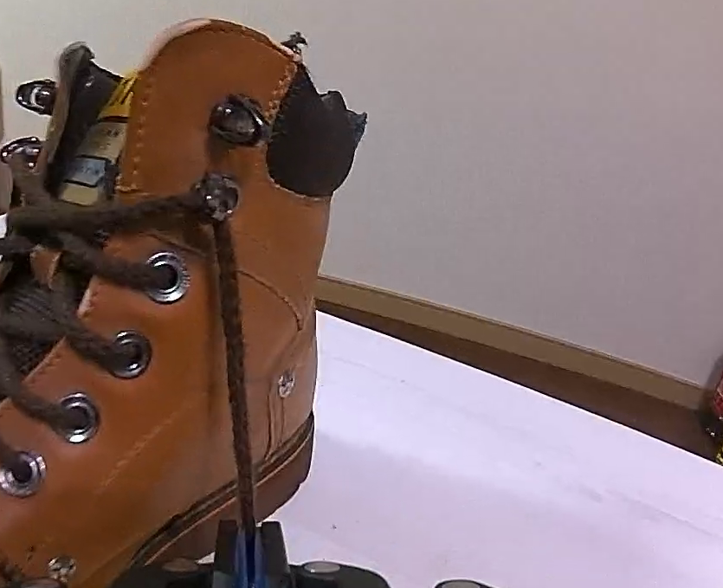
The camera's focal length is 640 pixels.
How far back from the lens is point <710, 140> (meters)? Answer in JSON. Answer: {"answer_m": 1.55}
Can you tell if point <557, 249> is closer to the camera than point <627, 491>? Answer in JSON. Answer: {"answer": false}
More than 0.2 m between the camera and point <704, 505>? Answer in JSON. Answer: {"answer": true}
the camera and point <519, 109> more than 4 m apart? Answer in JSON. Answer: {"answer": false}
